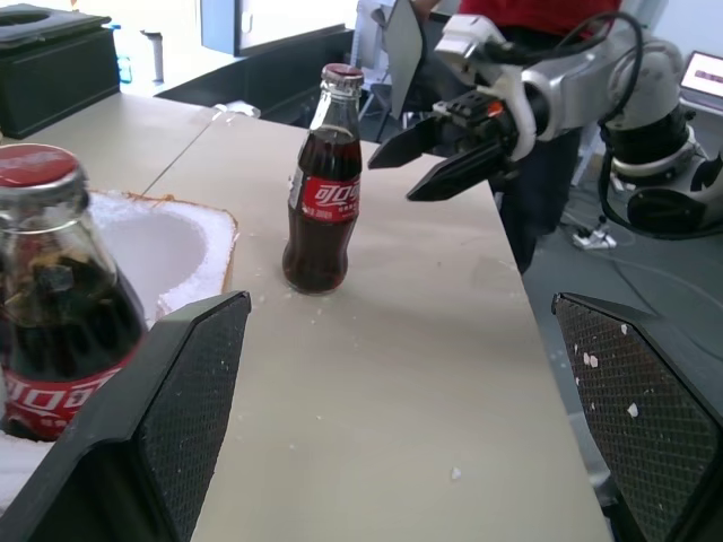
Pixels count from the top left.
### From this vantage point, how far off is point (x=302, y=237)? A rough figure will do.
about 34 centimeters

### How long would a straight line from point (x=26, y=239) to point (x=205, y=323) be? A rough figure will do.
about 9 centimeters

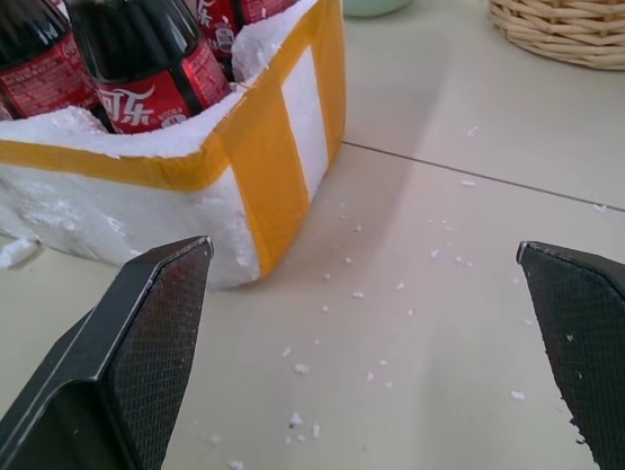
### From this vantage point, how far off is point (x=5, y=16)? A rough figure will do.
about 17 centimeters

### How long would a straight line from point (x=203, y=62) to point (x=604, y=387) be? A rough figure will do.
about 16 centimeters

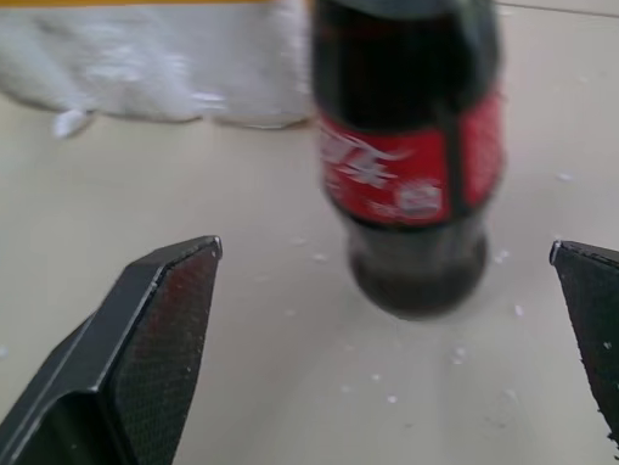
### From this vantage point, how far off is point (x=405, y=169)? A rough figure will do.
about 13 centimeters

### How long would a straight line from point (x=325, y=79) to point (x=405, y=169) be? A rough figure will do.
about 3 centimeters

